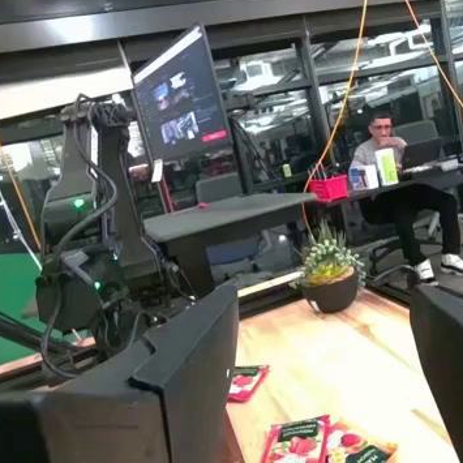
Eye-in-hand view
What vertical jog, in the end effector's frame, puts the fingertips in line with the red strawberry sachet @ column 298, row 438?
down by 27.4 centimeters
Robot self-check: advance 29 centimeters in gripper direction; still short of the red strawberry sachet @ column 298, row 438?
no
